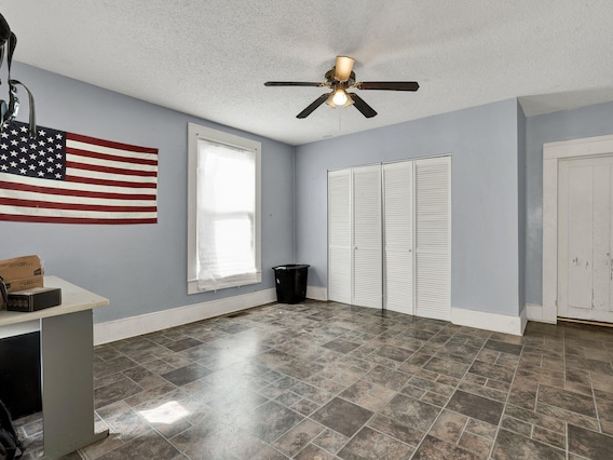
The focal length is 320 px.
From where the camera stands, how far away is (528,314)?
4.25 m

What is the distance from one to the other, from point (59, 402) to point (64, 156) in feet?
8.18

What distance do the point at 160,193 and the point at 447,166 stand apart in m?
3.78

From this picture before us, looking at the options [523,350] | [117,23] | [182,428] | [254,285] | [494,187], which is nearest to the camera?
[182,428]

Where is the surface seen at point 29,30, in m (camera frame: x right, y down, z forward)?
(-2.19, -1.58, 2.58)

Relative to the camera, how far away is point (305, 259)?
5827 millimetres

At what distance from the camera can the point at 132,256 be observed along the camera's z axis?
3.80 meters

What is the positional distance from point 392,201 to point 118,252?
145 inches

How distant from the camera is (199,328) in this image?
13.4ft

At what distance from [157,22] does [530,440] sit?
3.84 meters

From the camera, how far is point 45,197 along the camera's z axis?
3.19 m

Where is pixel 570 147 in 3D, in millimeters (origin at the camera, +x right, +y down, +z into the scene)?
(3447, -1078, 4028)

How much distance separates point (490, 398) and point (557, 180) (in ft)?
10.8

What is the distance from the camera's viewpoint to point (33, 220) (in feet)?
10.3

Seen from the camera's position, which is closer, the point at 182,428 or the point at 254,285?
the point at 182,428

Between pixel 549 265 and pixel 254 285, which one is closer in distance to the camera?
pixel 549 265

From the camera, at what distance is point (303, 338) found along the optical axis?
3.66 meters

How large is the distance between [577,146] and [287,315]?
4.47m

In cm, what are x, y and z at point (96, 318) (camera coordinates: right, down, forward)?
(-226, 95, 350)

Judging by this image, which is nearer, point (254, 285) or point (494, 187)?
point (494, 187)

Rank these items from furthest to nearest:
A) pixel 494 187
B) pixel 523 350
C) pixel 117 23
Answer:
pixel 494 187 → pixel 523 350 → pixel 117 23

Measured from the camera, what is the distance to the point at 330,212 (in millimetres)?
5501

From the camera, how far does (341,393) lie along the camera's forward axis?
2.46m
